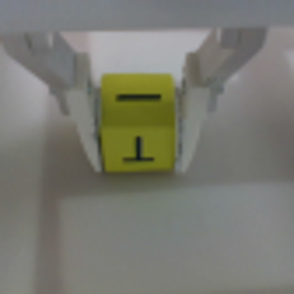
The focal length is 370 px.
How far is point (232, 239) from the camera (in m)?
0.15
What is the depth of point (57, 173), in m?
0.17
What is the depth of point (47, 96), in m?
0.20
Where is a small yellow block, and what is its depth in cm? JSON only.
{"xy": [141, 131], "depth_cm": 16.5}
